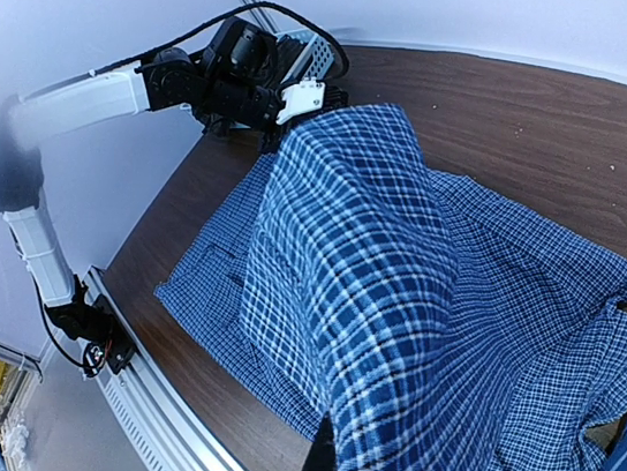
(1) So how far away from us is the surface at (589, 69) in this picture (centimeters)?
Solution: ~45.3 cm.
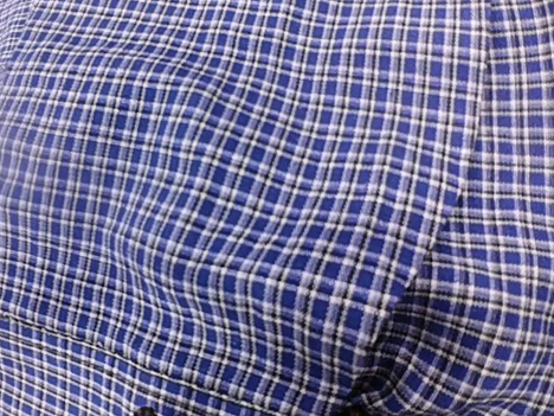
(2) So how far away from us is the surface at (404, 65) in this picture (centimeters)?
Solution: ~9.9 cm.
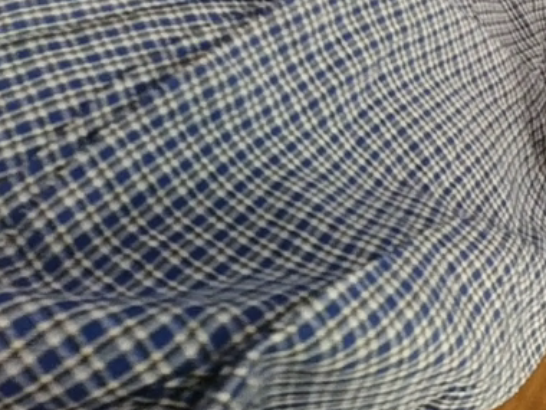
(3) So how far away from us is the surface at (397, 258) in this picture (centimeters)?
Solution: ~11.8 cm.
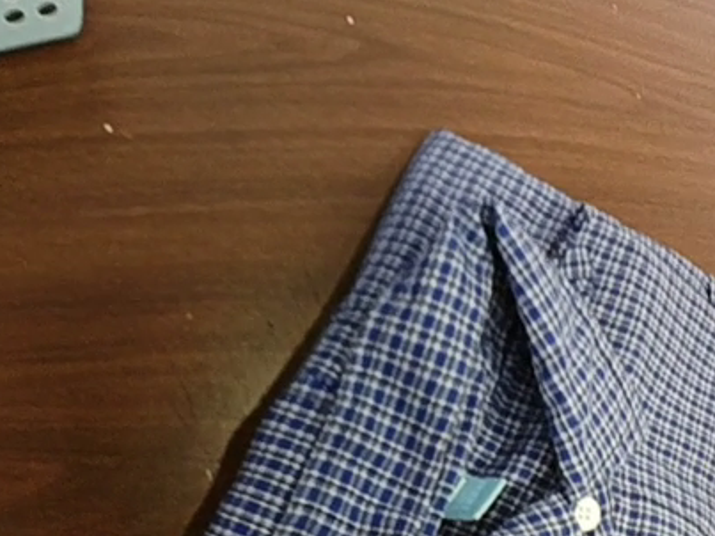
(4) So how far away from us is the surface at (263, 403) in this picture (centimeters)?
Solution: ~21.0 cm.
